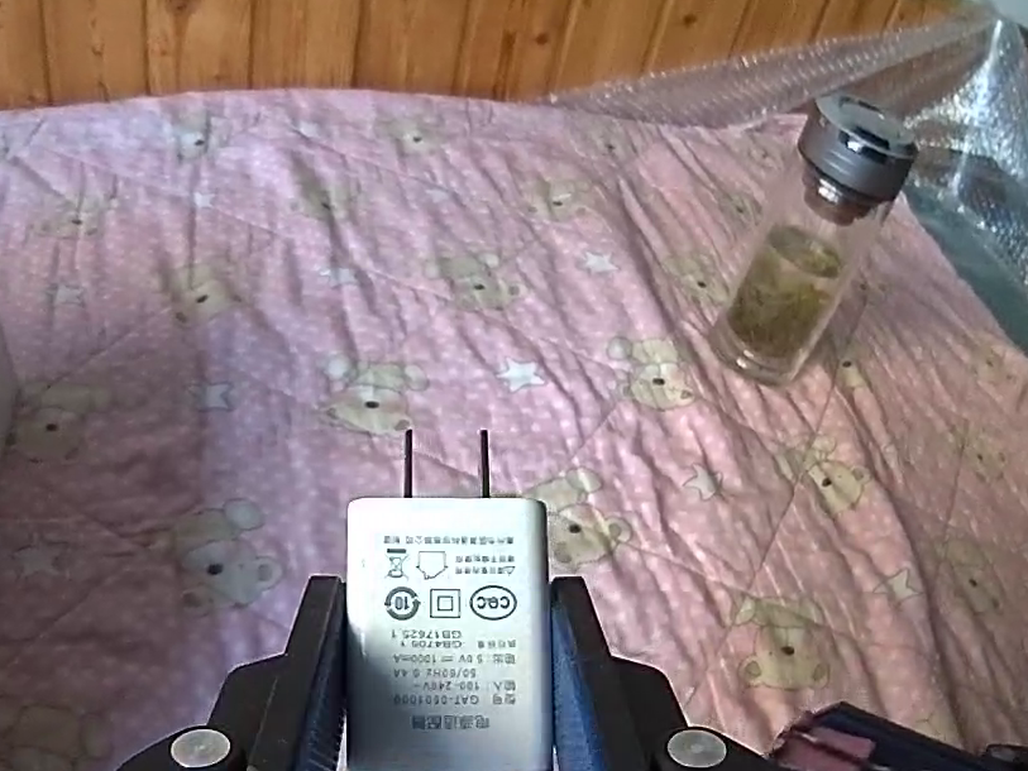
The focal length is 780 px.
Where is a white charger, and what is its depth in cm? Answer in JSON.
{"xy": [446, 578], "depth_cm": 11.1}
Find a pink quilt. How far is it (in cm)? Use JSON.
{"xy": [257, 287], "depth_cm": 47.2}
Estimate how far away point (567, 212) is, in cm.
57.6
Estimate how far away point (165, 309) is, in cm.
44.7
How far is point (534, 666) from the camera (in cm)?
10.7
